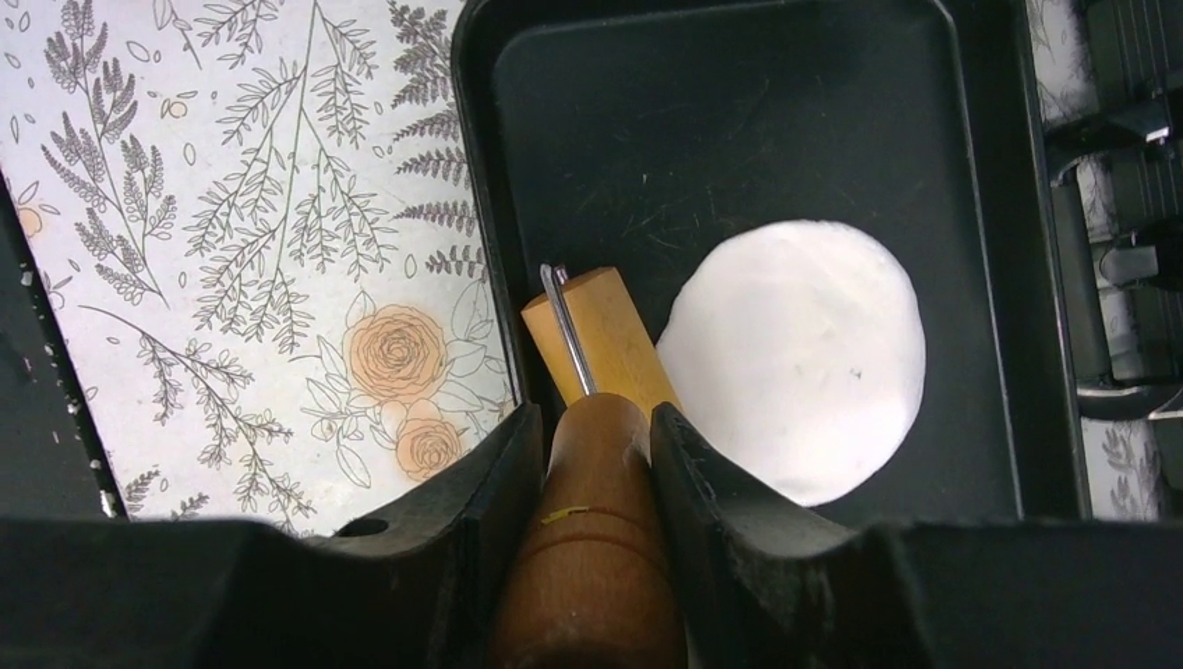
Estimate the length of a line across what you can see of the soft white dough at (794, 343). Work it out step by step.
True size ≈ 11.7 cm
Endpoints: (699, 267), (906, 432)
Apparent size = √((906 - 699)² + (432 - 267)²) = 265 px
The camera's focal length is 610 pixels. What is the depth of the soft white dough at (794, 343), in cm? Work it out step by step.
Depth = focal length · true size / apparent size = 610 · 11.7 / 265 = 26.9 cm
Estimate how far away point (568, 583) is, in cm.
8.0
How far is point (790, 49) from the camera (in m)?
0.261
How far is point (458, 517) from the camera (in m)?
0.079
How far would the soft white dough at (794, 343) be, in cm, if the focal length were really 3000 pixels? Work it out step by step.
Depth = focal length · true size / apparent size = 3000 · 11.7 / 265 = 132.5 cm
